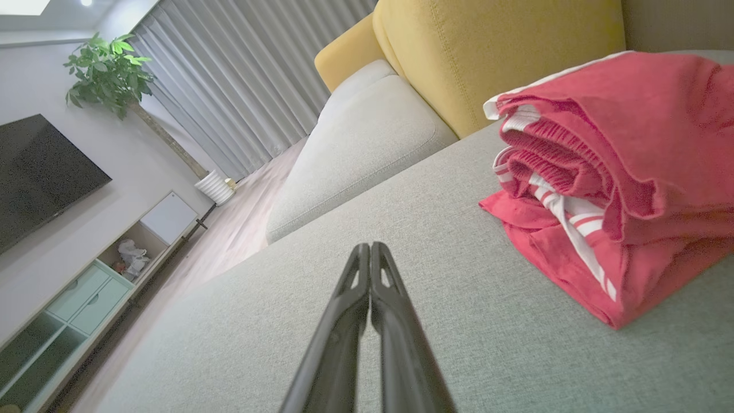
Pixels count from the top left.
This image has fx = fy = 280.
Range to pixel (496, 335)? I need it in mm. 193 millimetres.
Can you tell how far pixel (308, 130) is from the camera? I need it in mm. 3805 millimetres.
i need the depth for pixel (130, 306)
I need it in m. 2.298 metres.
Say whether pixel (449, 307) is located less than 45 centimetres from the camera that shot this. Yes.
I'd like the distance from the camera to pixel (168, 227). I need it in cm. 251.3 centimetres.
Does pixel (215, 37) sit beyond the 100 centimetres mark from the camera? Yes.
